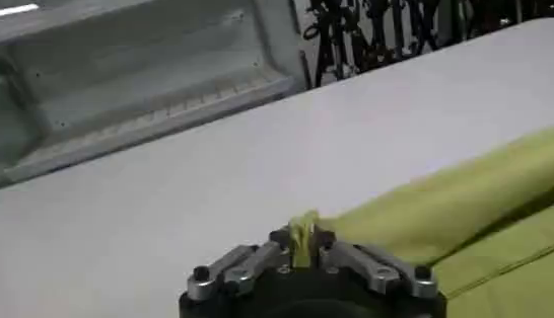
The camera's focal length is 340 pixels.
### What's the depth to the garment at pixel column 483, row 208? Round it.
25 centimeters

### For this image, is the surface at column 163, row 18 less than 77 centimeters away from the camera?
No

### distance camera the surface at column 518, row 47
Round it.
59 centimeters

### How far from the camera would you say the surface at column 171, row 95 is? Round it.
131 centimeters

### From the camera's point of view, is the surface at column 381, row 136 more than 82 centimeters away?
No

